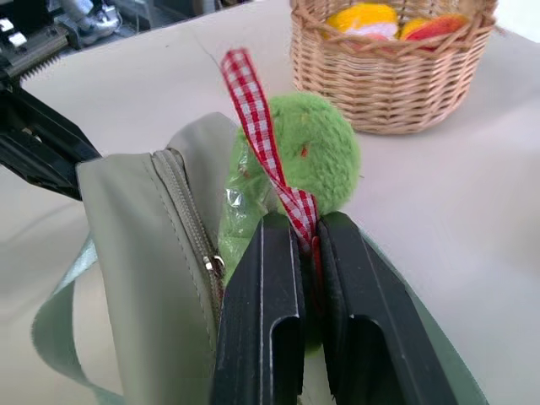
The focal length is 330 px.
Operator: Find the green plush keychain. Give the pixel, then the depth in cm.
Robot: 309,147, 8.9 cm
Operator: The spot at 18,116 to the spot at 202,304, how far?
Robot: The distance of the spot at 18,116 from the spot at 202,304 is about 14.7 cm.
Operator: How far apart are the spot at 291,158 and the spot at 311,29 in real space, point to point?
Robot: The actual distance between the spot at 291,158 and the spot at 311,29 is close to 28.8 cm.
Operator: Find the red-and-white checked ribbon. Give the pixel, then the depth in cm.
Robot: 257,110, 8.6 cm
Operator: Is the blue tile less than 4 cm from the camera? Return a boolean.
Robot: I don't see a blue tile.
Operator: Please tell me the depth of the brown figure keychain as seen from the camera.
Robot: The camera can't see the brown figure keychain from here.
